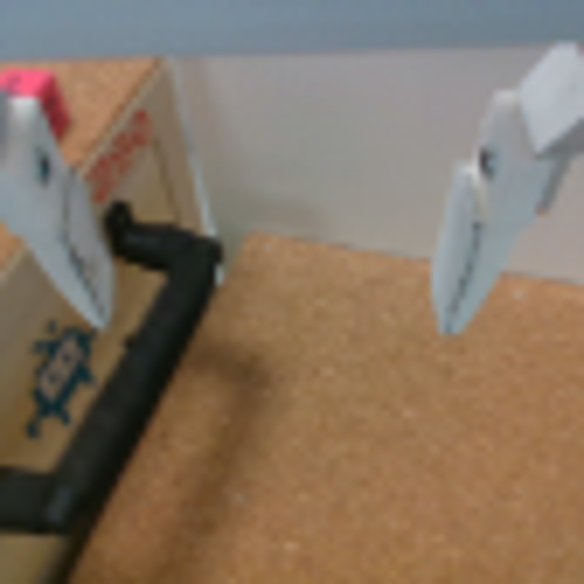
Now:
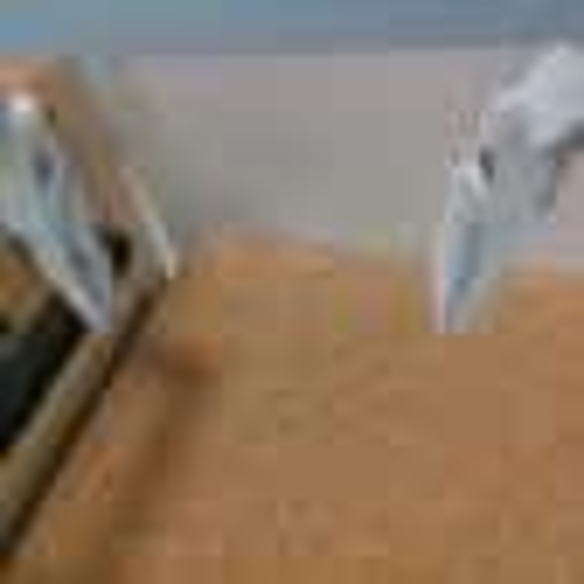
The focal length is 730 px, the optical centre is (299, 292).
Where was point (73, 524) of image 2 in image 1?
[146, 520]
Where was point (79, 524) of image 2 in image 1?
[153, 520]
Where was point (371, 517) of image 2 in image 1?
[439, 522]
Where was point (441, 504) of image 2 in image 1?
[505, 511]
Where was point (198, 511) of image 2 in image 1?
[269, 510]
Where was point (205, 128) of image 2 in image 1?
[273, 134]
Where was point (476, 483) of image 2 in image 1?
[537, 492]
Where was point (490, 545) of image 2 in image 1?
[553, 553]
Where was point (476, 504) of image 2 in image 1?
[538, 512]
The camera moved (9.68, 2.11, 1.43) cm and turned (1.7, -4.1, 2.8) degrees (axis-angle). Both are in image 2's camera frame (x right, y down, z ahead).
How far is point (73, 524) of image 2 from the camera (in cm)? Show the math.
Same point in image 1: (146, 520)
Lens distortion: small
Without the rotation = (146, 520) rotated by (-1.7, 4.1, -2.8) degrees = (210, 547)
Shift in x = 210 - 73 = 137 px
Pixels from centre = 210 - 299 = -89 px
Depth = (focal length × move right - pixels from centre × move ahead) / shift = (730 × 9.68 - (-89) × 1.43) / 137 = (7066.4 - (-127.27)) / 137 = 7193.67 / 137 = 52.5 cm
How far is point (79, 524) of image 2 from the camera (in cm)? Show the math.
Same point in image 1: (153, 520)
Lens distortion: small
Without the rotation = (153, 520) rotated by (-1.7, 4.1, -2.8) degrees = (217, 547)
Shift in x = 217 - 79 = 138 px
Pixels from centre = 217 - 299 = -82 px
Depth = (focal length × move right - pixels from centre × move ahead) / shift = (730 × 9.68 - (-82) × 1.43) / 138 = (7066.4 - (-117.26)) / 138 = 7183.66 / 138 = 52.1 cm
